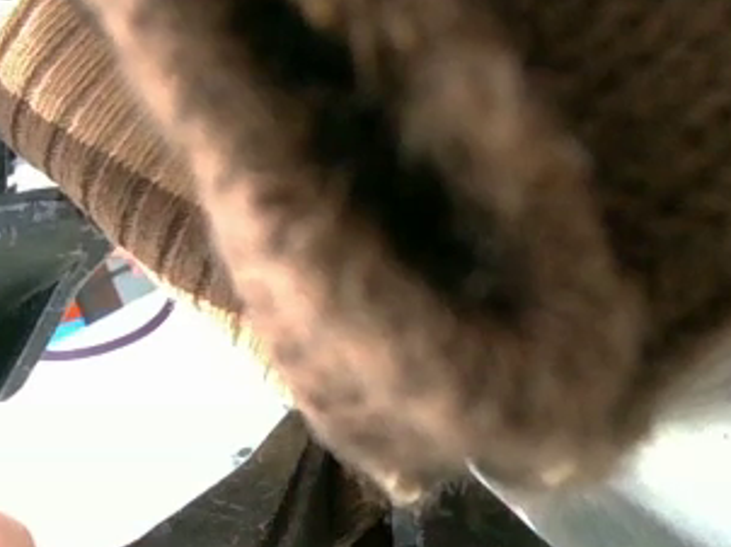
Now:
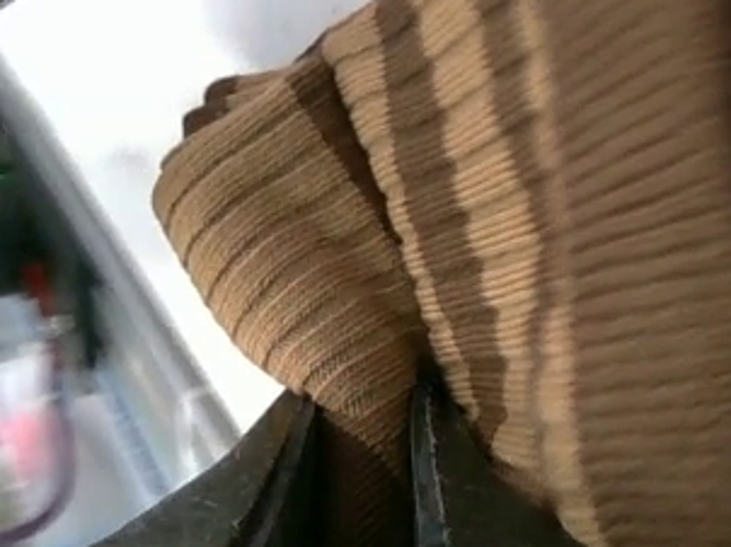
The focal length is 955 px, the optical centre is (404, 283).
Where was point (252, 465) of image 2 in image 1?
on the gripper
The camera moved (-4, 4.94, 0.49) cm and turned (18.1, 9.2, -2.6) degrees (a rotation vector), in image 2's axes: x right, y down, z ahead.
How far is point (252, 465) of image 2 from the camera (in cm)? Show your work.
Match in image 1: it moves with the camera, so can't triangulate
Depth ~ 10.5 cm
